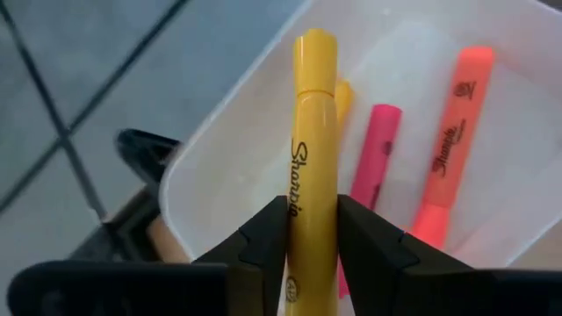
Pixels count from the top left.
Quick one: lateral offset from the jaws to the white bin at x=229, y=115? [centimeters]
Answer: 4 to the left
fingertips to the yellow highlighter at x=315, y=115, full move in tool frame pls
[centimeters]
Answer: 0 to the right, 4 up and 0 back
9 cm forward along the gripper axis — would that still leave it short of the white bin at x=229, y=115? Reply YES or NO.
Answer: NO
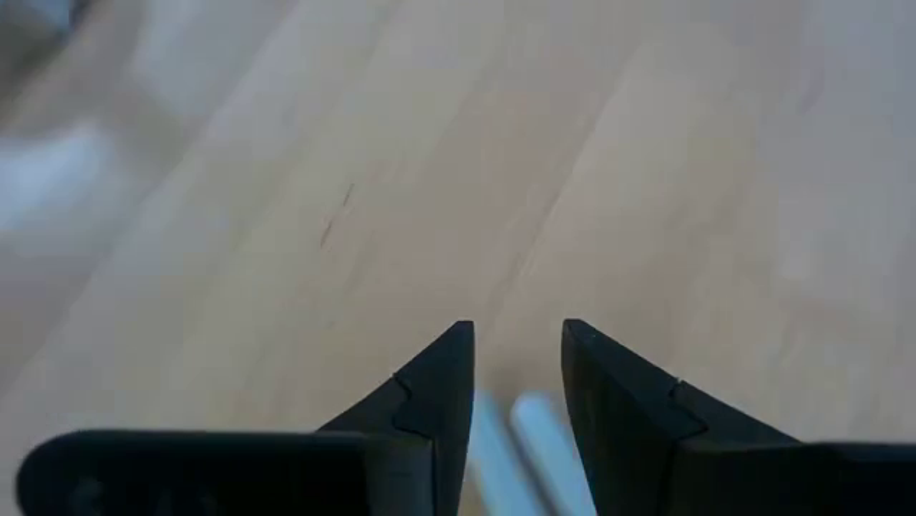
fingertips to the white marker at x=551, y=452, full move in tool frame pls
[centimeters]
Answer: 1 to the right, 3 down and 0 forward
